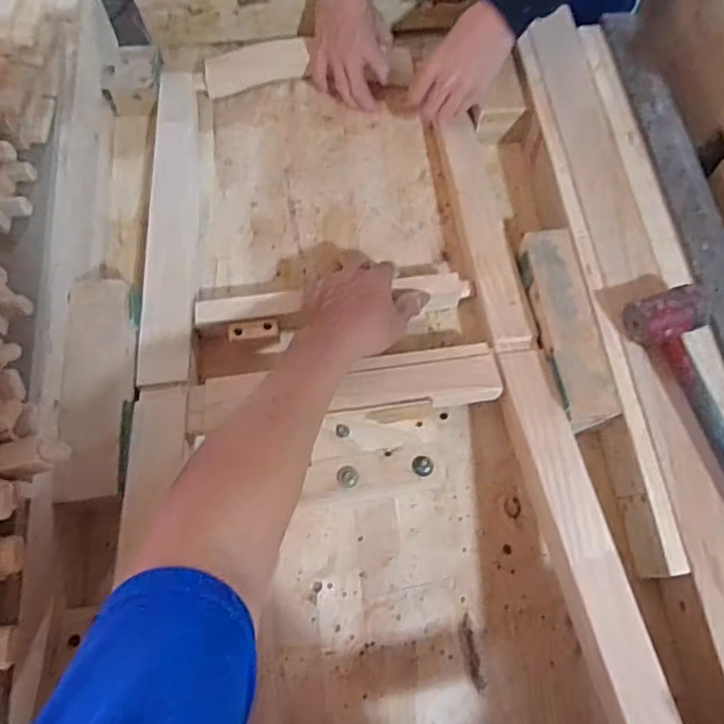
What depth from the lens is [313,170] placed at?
0.759 meters

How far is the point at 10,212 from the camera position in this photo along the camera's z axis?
569mm

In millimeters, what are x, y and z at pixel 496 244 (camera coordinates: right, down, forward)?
(153, -134, 671)

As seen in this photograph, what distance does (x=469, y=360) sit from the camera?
0.626 meters

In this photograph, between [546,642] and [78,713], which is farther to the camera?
[546,642]

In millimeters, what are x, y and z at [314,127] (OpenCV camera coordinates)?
(-60, -308, 783)

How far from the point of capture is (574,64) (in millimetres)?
718

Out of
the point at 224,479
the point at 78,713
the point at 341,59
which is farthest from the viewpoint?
the point at 341,59

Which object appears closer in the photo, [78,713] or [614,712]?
[78,713]

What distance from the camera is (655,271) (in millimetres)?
616

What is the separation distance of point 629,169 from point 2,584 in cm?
69.9

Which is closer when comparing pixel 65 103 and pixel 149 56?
pixel 65 103

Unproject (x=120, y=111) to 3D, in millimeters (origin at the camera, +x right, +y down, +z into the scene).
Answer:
(-299, -316, 764)

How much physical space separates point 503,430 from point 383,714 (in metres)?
0.281

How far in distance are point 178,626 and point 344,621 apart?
30.0cm

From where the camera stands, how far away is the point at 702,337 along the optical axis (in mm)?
579

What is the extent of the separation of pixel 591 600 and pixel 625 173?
45.6 cm

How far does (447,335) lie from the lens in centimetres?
67.6

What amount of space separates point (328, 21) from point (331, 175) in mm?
186

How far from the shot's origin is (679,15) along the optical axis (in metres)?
0.745

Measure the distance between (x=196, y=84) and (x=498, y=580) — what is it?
26.89 inches

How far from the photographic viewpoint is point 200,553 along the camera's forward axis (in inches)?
14.45

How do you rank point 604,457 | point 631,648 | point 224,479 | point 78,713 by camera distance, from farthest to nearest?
point 604,457
point 631,648
point 224,479
point 78,713
